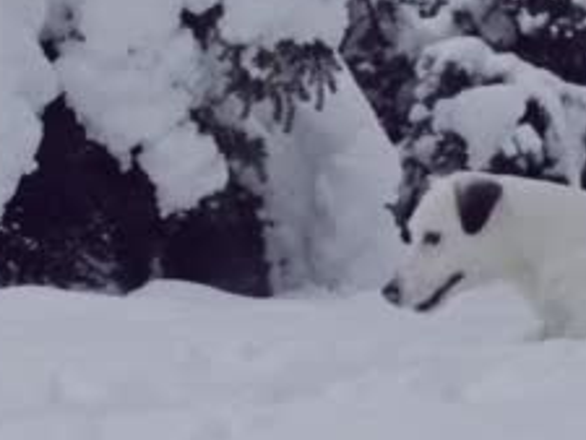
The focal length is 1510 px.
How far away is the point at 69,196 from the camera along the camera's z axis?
683 cm

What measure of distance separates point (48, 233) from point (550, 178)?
13.6 feet

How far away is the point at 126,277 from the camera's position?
7.11m

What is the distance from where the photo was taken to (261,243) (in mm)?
7279

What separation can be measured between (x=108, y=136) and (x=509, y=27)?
5.21 meters

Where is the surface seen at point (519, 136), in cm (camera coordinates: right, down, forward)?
(146, -54, 974)

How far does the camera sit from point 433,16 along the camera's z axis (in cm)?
1096

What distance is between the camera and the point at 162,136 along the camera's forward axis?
21.3 feet

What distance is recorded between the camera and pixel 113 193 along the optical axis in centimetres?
688

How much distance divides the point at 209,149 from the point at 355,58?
3860mm

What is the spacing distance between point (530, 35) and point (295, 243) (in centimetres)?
416

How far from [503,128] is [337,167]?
9.19 ft

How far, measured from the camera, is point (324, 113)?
23.8 ft

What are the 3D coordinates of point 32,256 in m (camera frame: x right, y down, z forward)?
(-1.19, 0.17, 6.94)

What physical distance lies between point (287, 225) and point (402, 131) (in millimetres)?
3074

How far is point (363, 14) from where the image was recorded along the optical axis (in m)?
9.84

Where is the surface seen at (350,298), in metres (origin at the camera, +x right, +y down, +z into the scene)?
(0.26, 0.35, 6.75)

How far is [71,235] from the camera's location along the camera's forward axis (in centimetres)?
697
